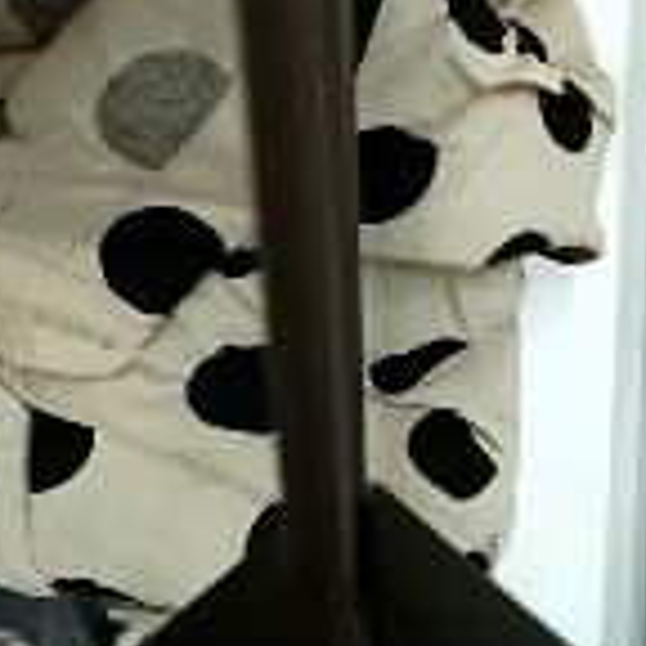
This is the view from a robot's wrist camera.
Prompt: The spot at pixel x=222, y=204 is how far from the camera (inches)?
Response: 9.2

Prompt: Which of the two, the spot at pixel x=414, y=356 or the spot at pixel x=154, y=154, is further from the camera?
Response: spot at pixel x=414, y=356

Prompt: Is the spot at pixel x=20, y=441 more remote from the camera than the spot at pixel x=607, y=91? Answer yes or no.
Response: no

